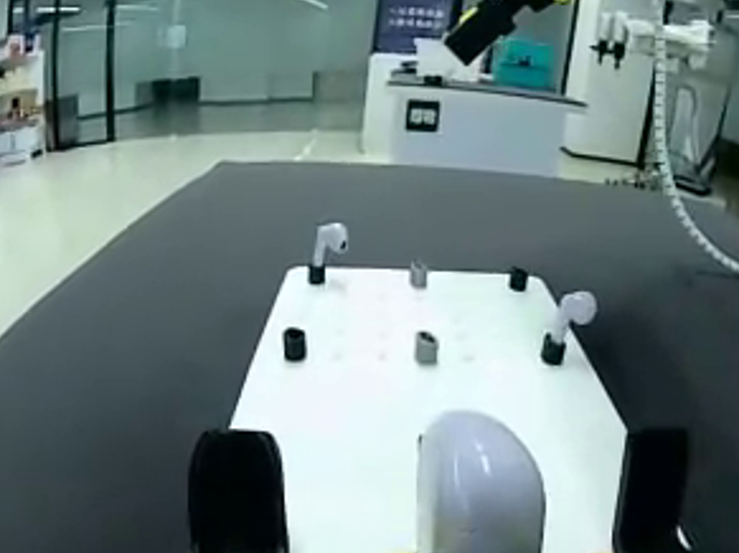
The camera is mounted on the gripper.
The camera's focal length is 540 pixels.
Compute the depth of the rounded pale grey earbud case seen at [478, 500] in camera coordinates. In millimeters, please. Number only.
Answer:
83
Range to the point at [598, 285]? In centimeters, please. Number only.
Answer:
34.0
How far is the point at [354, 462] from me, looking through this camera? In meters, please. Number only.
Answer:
0.180
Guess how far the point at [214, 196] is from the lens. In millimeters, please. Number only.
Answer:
540
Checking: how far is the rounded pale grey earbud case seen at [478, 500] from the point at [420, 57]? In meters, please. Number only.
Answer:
2.780
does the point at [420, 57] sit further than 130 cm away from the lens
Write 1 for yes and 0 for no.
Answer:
1
